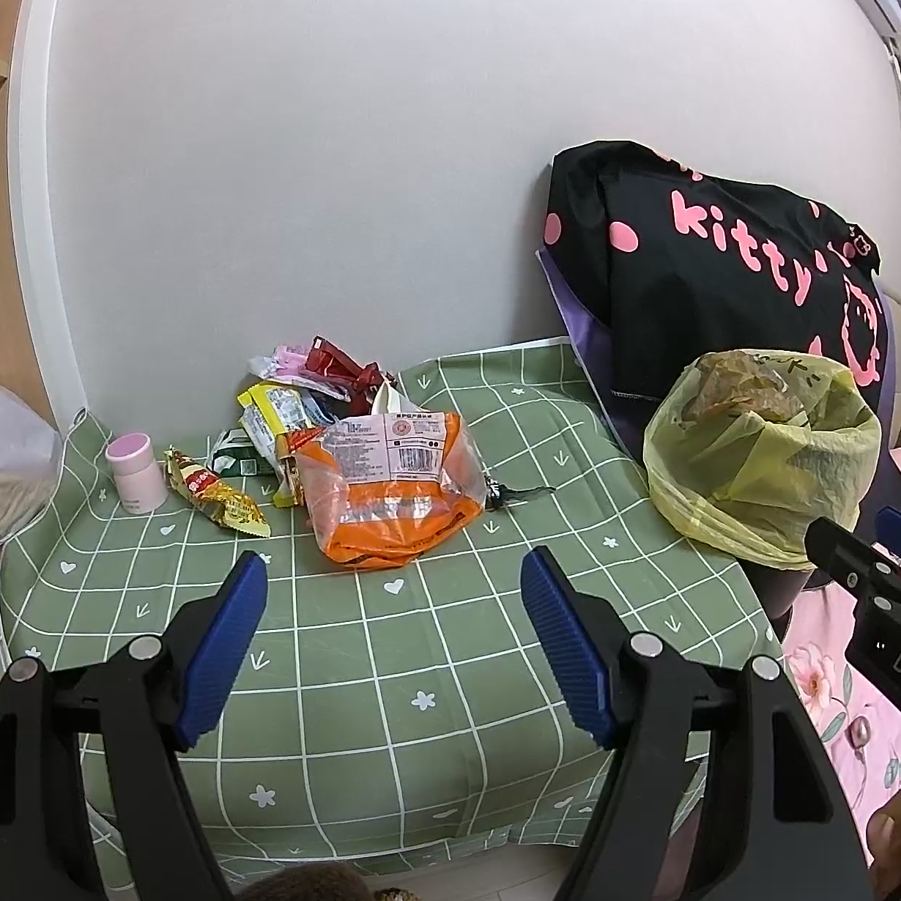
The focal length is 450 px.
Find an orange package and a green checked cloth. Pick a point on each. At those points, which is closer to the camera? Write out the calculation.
Orange package: at (390, 483), depth ≈ 35.8 cm
Green checked cloth: at (394, 728), depth ≈ 22.3 cm
Comparison: 22.3 < 35.8
Closer: green checked cloth
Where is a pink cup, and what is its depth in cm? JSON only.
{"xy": [138, 477], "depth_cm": 38.5}
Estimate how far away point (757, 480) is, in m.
0.285
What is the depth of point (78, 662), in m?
0.243
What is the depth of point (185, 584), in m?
0.321
